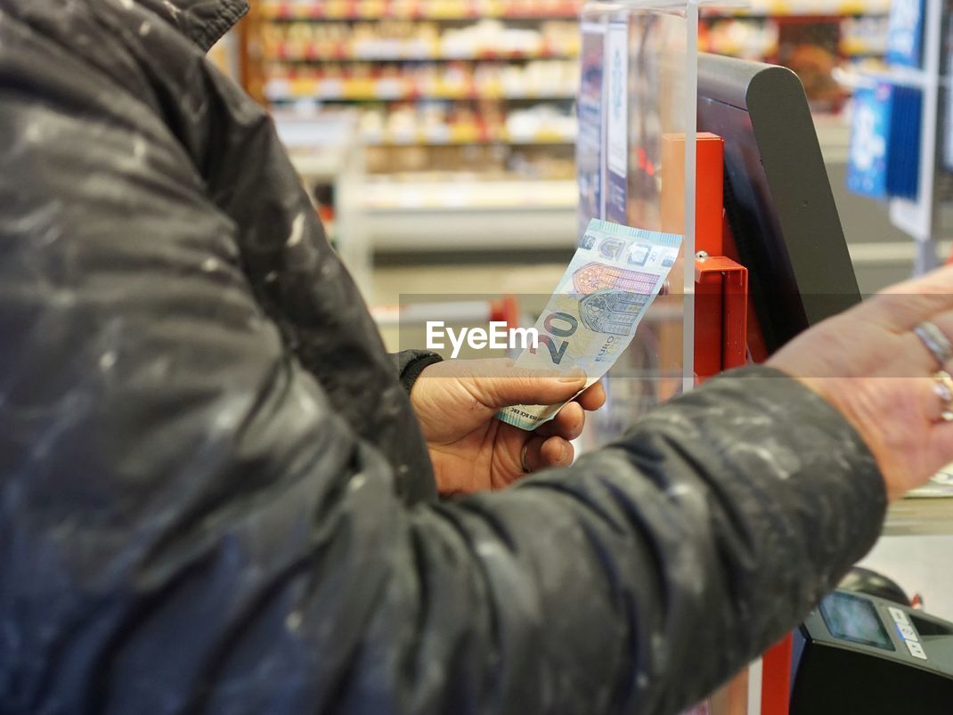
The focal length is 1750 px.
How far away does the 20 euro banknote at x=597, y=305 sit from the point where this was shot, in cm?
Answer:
That's 90.6 cm.
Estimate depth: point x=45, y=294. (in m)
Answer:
I'd say 0.602 m.
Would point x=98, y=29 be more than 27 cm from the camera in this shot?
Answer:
Yes
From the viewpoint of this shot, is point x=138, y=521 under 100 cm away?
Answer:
Yes
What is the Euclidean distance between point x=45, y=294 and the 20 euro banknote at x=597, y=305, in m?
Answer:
Just about 0.361 m.
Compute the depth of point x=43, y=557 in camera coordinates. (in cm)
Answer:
Roughly 60.2 cm from the viewpoint.
